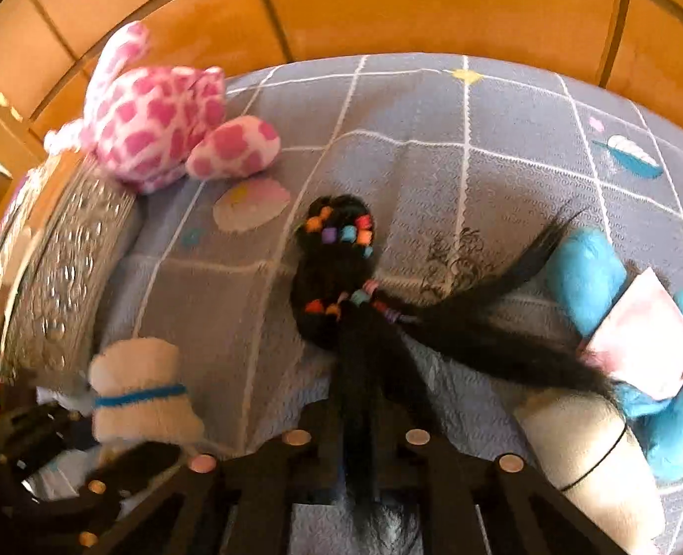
Quick one: the surface at (219, 306) or the surface at (409, 495), which is farther out from the camera?

Of the surface at (409, 495) and the surface at (219, 306), the more distant from the viewpoint is the surface at (219, 306).

is there a cream roll here

Yes.

Find the black hairpiece and give the pixel. Not visible? Then just say "skip".

(334, 267)

